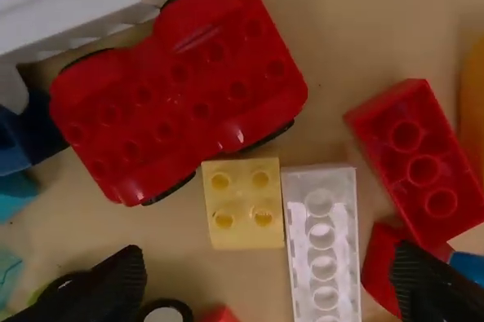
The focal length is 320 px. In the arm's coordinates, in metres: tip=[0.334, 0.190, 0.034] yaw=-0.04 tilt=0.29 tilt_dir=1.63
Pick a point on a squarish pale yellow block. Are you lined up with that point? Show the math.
Squarish pale yellow block: pixel (244, 204)
Where the gripper would land: (272, 213)
Error right in the picture ≈ -0.012 m
Error up in the picture ≈ 0.004 m
Picture right, in the arm's axes = (cos(yaw), sin(yaw)) = (cos(-0.04), sin(-0.04)) = (0.999, -0.040)
Picture up, in the arm's axes = (-sin(yaw), cos(yaw)) = (0.040, 0.999)
Move = error right × picture right + error up × picture up = -0.012 × (0.999, -0.040) + 0.004 × (0.040, 0.999) = (-0.012, 0.004) m
Target = tip + move = (0.334, 0.190) + (-0.012, 0.004) = (0.322, 0.194) m
Length of the move = √((-0.012)² + 0.004²) = 0.013 m
Lined up (within 0.02 m)? 0.013 < 0.02, so yes
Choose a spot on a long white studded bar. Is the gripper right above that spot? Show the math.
Long white studded bar: pixel (322, 249)
Where the gripper would land: (272, 213)
Error right in the picture ≈ 0.022 m
Error up in the picture ≈ -0.019 m
Picture right, in the arm's axes = (cos(yaw), sin(yaw)) = (cos(-0.04), sin(-0.04)) = (0.999, -0.040)
Picture up, in the arm's axes = (-sin(yaw), cos(yaw)) = (0.040, 0.999)
Move = error right × picture right + error up × picture up = 0.022 × (0.999, -0.040) + (-0.019) × (0.040, 0.999) = (0.021, -0.020) m
Target = tip + move = (0.334, 0.190) + (0.021, -0.020) = (0.355, 0.170) m
Length of the move = √(0.021² + (-0.020)²) = 0.029 m
Lined up (within 0.02 m)? 0.029 ≥ 0.02, so no
